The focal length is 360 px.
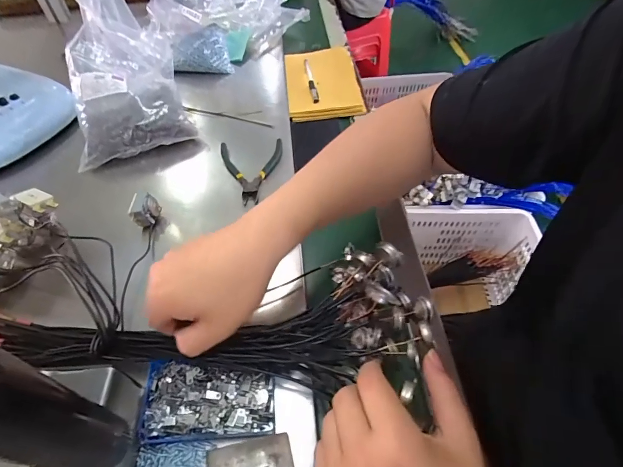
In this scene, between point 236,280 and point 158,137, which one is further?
point 158,137

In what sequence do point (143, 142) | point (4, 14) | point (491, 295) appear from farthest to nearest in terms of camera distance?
1. point (491, 295)
2. point (4, 14)
3. point (143, 142)

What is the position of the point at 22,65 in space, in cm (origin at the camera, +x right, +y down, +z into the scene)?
(-79.8, -46.4, 94.8)

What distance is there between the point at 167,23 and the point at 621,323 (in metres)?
0.822

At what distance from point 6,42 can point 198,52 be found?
65.5 centimetres

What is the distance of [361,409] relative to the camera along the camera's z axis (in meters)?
0.225

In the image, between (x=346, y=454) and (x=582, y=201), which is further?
(x=582, y=201)

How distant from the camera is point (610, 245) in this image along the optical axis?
269 millimetres

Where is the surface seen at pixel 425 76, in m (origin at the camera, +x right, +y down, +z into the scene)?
(0.524, -0.723, 1.674)

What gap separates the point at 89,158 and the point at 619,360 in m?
0.631

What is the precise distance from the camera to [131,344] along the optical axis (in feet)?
1.024

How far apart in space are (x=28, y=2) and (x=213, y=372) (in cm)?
112.4

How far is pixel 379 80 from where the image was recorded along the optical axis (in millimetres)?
1614

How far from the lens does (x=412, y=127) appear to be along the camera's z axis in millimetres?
360

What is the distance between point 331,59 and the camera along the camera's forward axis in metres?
0.723

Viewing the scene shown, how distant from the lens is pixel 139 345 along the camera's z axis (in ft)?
1.016

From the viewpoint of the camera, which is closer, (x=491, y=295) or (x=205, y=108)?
(x=205, y=108)

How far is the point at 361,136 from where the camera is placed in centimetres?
36.4

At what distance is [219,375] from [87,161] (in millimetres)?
387

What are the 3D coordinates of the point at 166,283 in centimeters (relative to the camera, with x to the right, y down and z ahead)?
(-11.1, 3.8, 26.7)

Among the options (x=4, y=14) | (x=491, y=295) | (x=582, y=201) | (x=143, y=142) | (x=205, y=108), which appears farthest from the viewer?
(x=491, y=295)

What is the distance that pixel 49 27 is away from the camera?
2.970ft

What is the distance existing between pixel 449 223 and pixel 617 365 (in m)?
0.904
